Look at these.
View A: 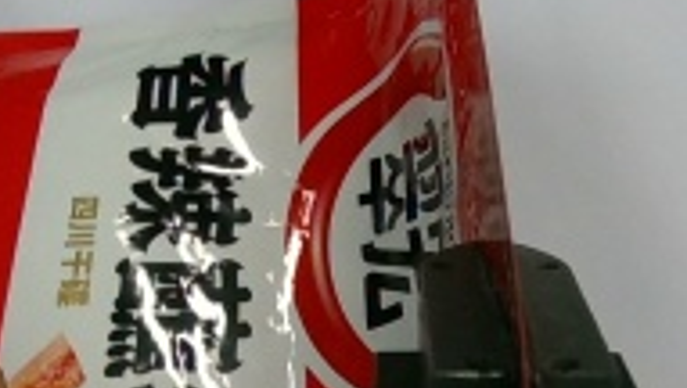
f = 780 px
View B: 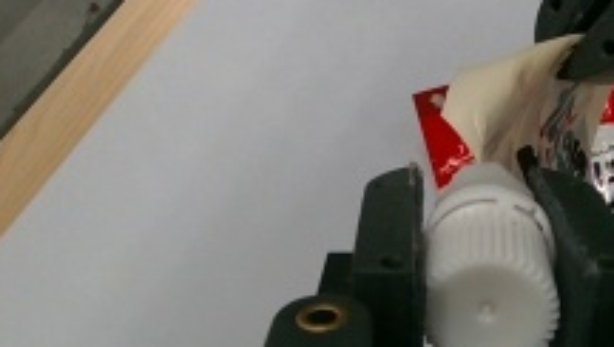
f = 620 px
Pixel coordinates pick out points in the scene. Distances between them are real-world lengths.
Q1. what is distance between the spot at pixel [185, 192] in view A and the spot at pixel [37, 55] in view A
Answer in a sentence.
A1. Measured in 3D, the distance from the spot at pixel [185, 192] in view A to the spot at pixel [37, 55] in view A is 5.9 cm.

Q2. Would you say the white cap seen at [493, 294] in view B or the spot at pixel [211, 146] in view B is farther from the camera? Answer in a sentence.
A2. Of the white cap seen at [493, 294] in view B and the spot at pixel [211, 146] in view B, the camera is farther from the spot at pixel [211, 146] in view B.

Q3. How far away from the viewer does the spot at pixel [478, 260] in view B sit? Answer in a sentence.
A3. The z-distance from the camera to the spot at pixel [478, 260] in view B is 8.2 cm.

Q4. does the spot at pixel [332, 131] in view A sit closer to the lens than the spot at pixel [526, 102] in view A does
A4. yes

